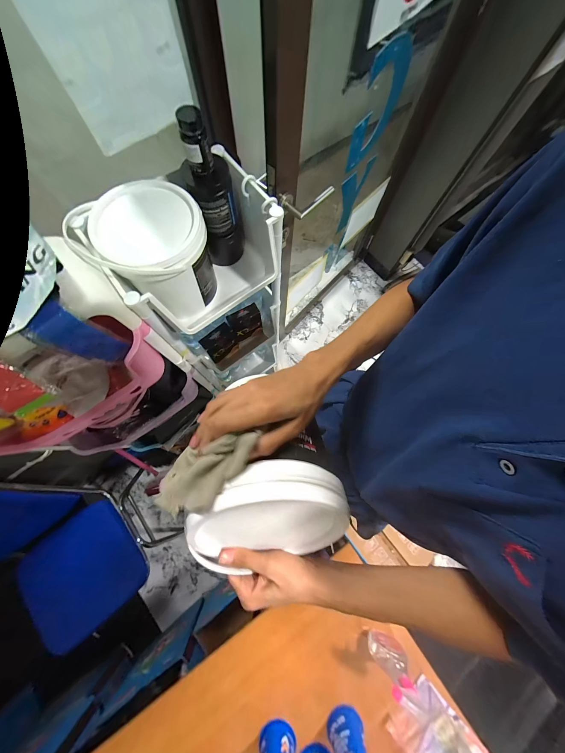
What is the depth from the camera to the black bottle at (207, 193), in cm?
52.8
